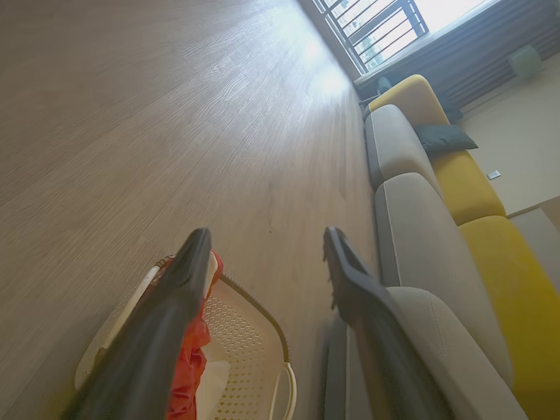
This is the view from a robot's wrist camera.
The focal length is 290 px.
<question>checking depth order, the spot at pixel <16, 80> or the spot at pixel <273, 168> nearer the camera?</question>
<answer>spot at pixel <16, 80></answer>
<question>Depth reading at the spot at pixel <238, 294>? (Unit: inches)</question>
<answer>19.4</answer>
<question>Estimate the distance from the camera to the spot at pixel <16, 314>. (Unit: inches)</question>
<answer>14.6</answer>
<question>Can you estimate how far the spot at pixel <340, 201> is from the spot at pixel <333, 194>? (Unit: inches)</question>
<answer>2.1</answer>
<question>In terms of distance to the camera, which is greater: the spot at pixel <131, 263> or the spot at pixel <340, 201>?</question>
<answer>spot at pixel <340, 201></answer>
